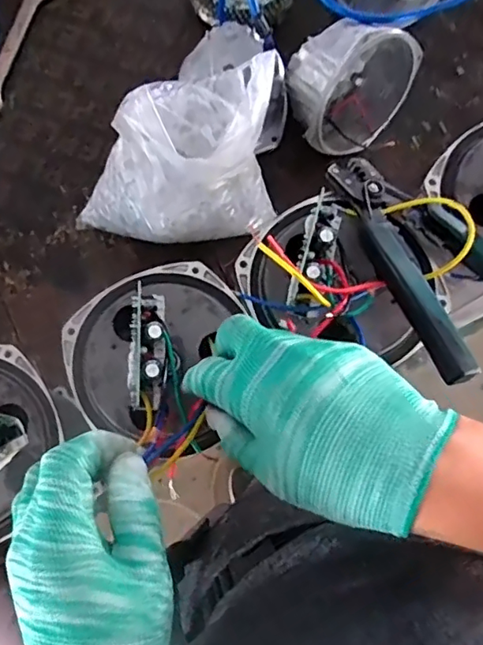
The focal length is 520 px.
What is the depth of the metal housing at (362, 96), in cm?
58.4
